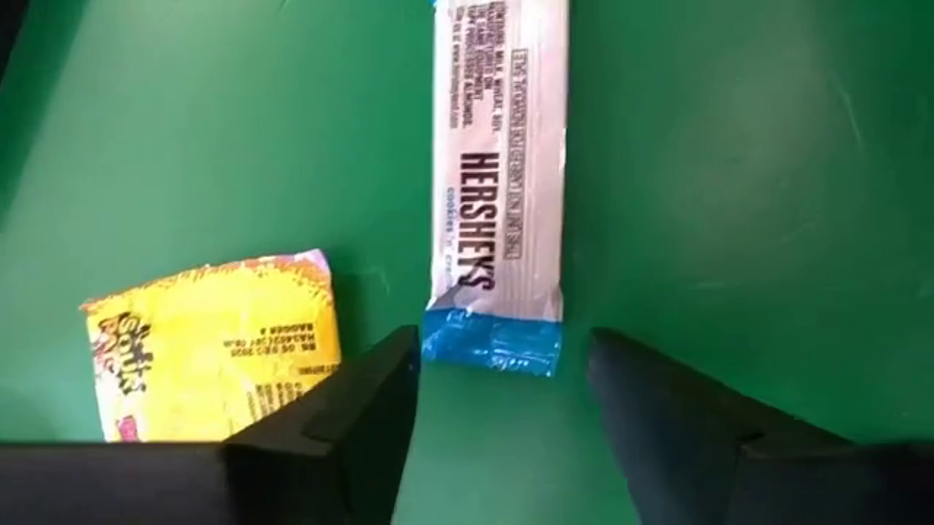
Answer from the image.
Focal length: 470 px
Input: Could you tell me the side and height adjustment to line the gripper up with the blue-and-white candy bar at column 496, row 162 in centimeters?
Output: left 0.5 and up 4.2
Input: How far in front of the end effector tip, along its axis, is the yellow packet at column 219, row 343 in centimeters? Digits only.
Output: 0.7
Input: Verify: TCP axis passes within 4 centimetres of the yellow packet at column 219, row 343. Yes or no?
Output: no
